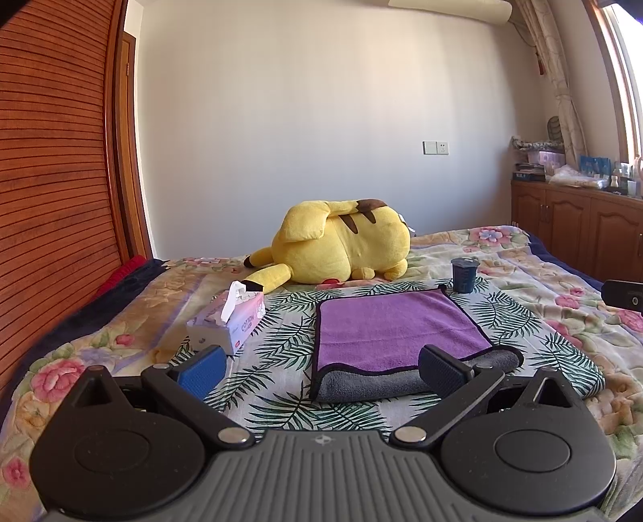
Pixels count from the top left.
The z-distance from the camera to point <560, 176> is 3.9 ft.
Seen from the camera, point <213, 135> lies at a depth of 5.3 ft.
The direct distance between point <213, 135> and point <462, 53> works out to 5.7 ft.
